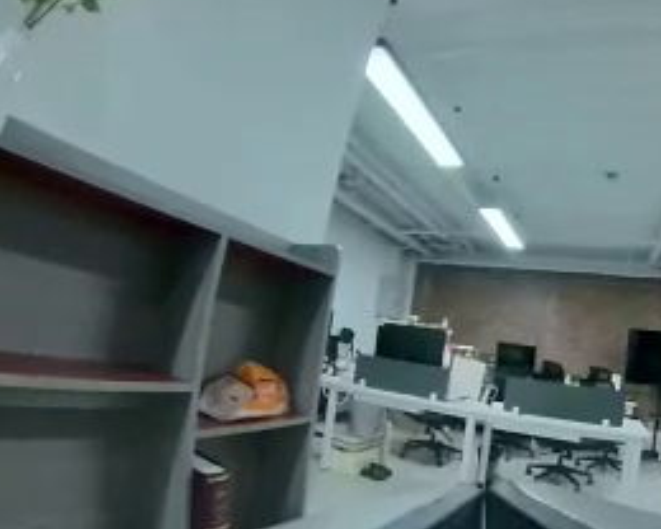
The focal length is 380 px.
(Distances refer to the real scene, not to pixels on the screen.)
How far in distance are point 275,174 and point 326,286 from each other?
26.2 cm

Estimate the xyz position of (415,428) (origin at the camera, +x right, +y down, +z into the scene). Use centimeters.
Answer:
(98.1, 209.8, 458.6)

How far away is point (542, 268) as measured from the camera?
15.486 ft

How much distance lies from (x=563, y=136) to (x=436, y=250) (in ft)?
10.412

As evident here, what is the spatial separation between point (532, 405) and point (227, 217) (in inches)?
93.51

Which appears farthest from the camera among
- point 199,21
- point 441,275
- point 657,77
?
point 441,275

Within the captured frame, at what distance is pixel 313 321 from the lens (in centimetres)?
78.5

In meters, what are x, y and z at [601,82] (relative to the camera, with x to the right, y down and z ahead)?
(1.636, -1.253, 1.934)

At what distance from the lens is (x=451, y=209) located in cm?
483.7

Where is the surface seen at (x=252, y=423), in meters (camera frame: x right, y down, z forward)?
(-0.138, 0.257, 0.638)

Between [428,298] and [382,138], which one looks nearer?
[382,138]

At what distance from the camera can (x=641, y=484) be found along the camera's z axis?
2.609 m

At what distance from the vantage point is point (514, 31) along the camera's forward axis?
1867 mm

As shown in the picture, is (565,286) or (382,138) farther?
(565,286)

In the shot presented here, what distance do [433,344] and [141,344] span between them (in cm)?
258.2

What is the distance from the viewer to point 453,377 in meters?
2.709

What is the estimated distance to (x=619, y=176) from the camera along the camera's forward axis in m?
2.847

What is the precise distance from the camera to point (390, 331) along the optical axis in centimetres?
316.3

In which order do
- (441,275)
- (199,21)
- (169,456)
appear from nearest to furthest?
(169,456) → (199,21) → (441,275)

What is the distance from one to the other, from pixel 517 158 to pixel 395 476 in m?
3.134

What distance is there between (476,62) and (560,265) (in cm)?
346.6

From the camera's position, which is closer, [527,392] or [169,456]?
[169,456]

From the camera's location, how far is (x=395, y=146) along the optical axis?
365.2 cm
